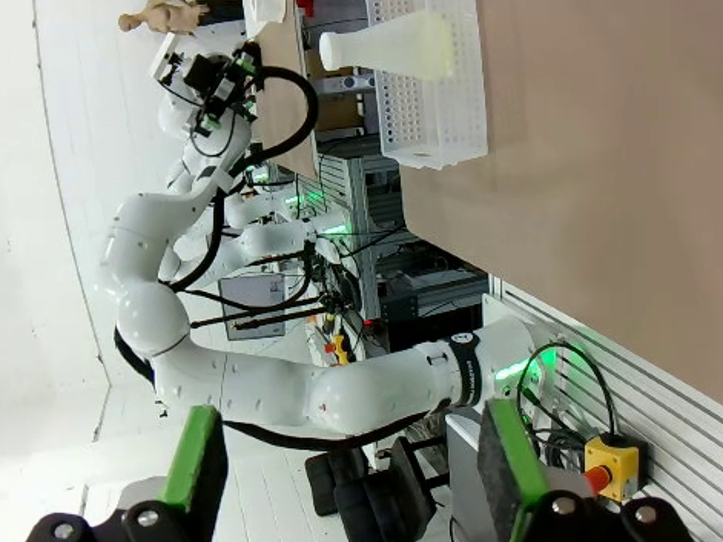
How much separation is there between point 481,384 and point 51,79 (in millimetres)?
3638

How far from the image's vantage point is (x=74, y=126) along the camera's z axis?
3.395m

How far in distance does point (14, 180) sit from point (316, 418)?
355.9 cm

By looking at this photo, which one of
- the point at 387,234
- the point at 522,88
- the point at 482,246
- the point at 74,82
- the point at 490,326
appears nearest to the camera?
the point at 522,88

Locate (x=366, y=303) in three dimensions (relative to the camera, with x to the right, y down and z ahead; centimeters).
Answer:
(1.7, 11.7, 201.8)

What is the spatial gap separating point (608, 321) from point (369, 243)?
140.8 centimetres

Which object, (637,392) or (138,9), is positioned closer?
(637,392)

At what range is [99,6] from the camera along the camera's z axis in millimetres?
3224

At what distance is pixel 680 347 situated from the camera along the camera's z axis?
439 mm

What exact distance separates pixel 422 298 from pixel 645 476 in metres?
1.529

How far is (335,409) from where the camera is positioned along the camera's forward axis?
0.799 metres

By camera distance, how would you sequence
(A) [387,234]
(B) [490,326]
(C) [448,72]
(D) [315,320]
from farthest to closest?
(D) [315,320], (A) [387,234], (B) [490,326], (C) [448,72]

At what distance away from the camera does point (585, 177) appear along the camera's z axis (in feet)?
1.733

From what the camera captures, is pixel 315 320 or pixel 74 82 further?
pixel 74 82

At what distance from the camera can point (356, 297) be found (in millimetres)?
2078

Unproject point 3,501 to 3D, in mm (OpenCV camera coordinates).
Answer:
(-2296, 1497, 2844)

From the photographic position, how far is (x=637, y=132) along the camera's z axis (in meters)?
0.444

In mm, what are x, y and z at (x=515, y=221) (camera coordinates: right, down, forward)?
(192, -61, 675)

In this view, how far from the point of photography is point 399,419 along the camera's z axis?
846 millimetres

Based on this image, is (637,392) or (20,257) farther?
(20,257)

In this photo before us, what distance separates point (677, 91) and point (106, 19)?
384.9cm

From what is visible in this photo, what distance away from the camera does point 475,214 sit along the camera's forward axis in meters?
0.774

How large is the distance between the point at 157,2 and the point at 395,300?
2577 millimetres
